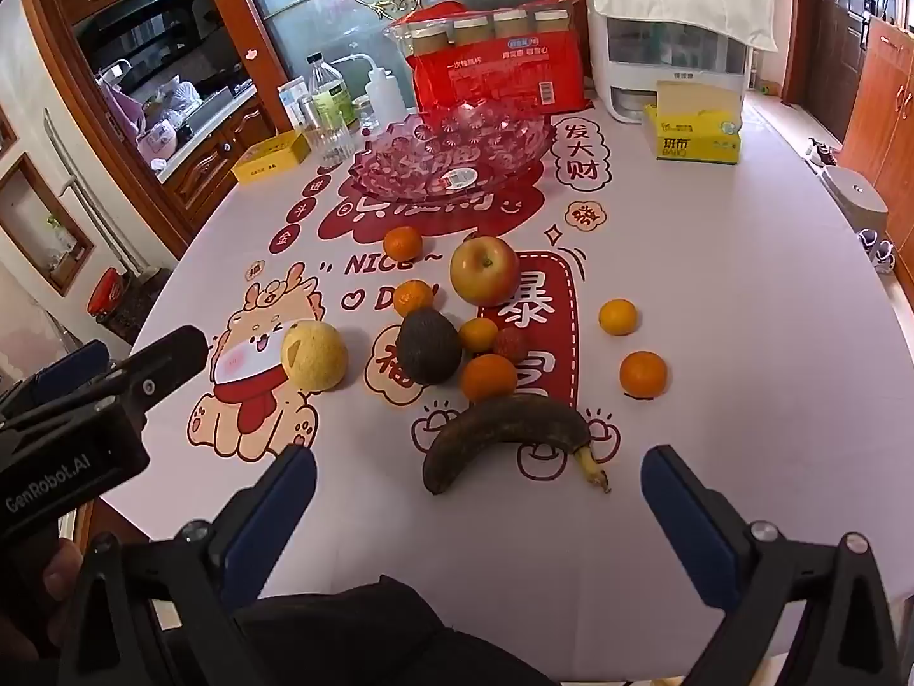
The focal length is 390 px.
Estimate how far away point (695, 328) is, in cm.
32.5
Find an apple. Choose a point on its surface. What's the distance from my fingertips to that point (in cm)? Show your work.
Where the fingertips would meet: pixel (482, 441), depth: about 12.9 cm
Apple: pixel (485, 265), depth: about 35.1 cm
Forward = object depth - fingertip depth = 35.1 - 12.9 = 22.2 cm
Right of the fingertips: about 0.5 cm
Down from the fingertips: about -9.9 cm
Straight-line distance = sqrt(forward^2 + right^2 + down^2) = sqrt(22.2^2 + 0.5^2 + (-9.9)^2) = 24.3 cm
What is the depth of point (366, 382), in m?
0.36
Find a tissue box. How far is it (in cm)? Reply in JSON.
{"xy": [698, 135], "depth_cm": 42.2}
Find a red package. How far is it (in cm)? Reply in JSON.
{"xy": [535, 69], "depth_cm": 51.7}
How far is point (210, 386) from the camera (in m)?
0.40
